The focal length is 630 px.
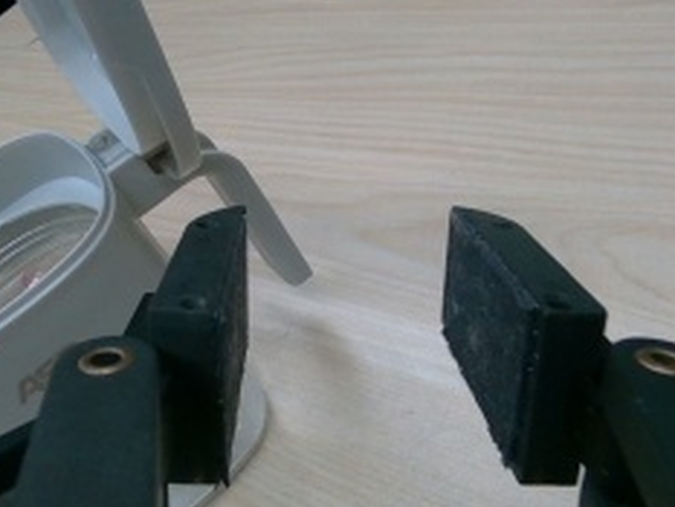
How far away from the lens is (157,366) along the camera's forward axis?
6.6 centimetres

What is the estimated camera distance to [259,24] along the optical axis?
40.6 centimetres

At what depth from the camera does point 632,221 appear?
0.227m

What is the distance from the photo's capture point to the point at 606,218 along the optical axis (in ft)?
0.756

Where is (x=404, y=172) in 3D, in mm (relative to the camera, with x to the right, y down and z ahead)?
(29, -36, 275)

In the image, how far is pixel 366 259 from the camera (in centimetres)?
24.9

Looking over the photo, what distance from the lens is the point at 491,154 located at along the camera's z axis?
10.52 inches

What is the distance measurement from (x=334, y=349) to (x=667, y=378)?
16.3 cm

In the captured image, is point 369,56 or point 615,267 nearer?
point 615,267

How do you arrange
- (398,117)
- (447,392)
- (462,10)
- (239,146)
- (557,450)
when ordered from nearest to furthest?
(557,450) < (447,392) < (398,117) < (239,146) < (462,10)

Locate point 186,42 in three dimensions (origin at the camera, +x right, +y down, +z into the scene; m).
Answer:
(-0.105, -0.147, 0.423)

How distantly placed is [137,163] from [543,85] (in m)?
0.203

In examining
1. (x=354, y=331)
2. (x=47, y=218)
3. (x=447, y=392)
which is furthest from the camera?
(x=354, y=331)

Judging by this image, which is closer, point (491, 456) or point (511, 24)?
point (491, 456)

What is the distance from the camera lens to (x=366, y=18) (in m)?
0.372

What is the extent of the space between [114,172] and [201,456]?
0.326 feet

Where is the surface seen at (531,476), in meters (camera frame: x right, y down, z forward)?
(0.024, 0.028, 0.081)

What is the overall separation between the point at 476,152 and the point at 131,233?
0.549ft

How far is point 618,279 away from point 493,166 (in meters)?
0.072

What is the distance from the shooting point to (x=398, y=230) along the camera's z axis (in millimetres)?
255

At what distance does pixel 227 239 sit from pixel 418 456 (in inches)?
5.01

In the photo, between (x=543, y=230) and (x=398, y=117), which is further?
(x=398, y=117)

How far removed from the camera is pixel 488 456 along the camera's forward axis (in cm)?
18.8
